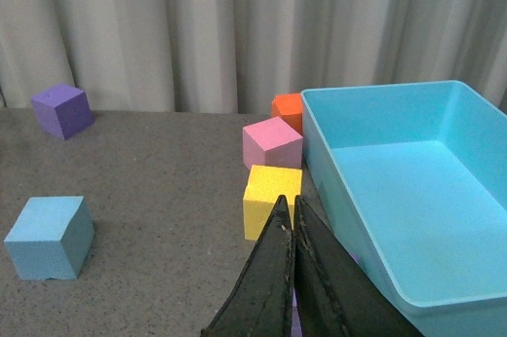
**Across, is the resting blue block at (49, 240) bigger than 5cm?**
Yes.

